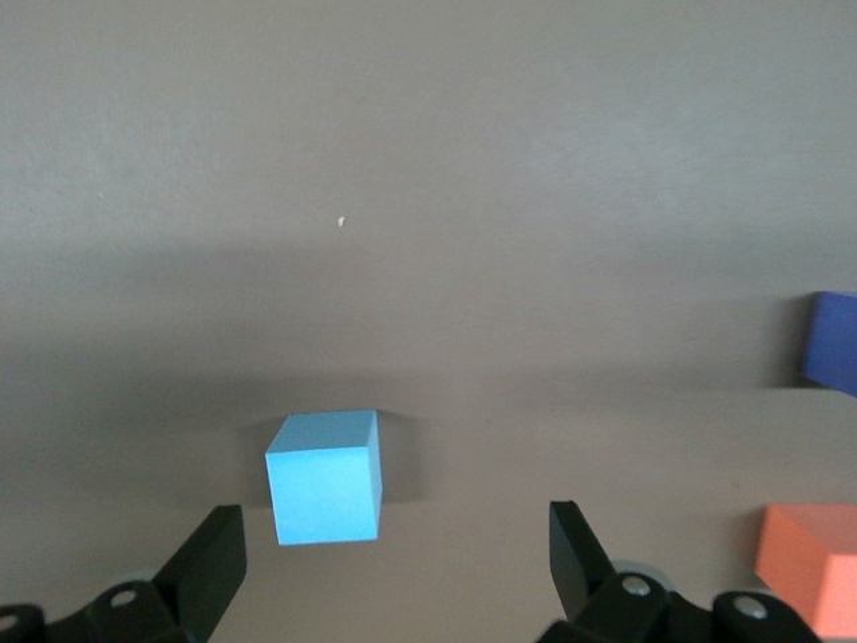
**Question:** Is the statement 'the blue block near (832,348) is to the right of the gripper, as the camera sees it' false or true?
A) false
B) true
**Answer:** B

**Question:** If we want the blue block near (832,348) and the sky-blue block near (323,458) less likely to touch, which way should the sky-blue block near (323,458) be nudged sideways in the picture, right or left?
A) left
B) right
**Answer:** A

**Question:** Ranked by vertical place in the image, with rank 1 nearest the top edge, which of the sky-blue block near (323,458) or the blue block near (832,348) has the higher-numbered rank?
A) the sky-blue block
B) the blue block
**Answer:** A

